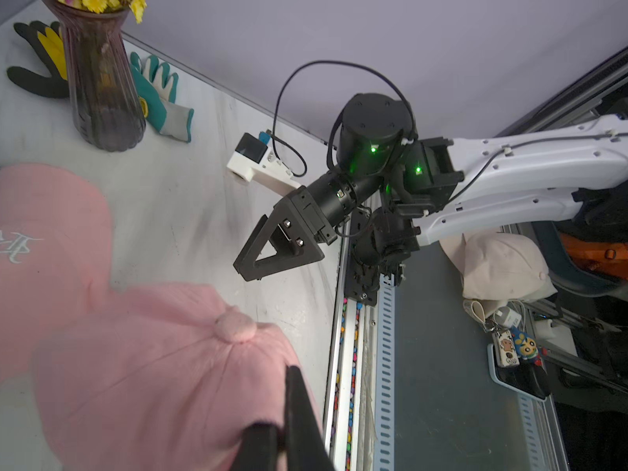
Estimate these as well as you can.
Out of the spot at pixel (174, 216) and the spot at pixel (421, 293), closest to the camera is the spot at pixel (174, 216).
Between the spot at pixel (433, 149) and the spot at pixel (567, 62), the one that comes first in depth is the spot at pixel (433, 149).
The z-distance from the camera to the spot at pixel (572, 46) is 523 mm.
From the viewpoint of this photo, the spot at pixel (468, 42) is 524 mm away.
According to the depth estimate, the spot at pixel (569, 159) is 321 mm from the camera.
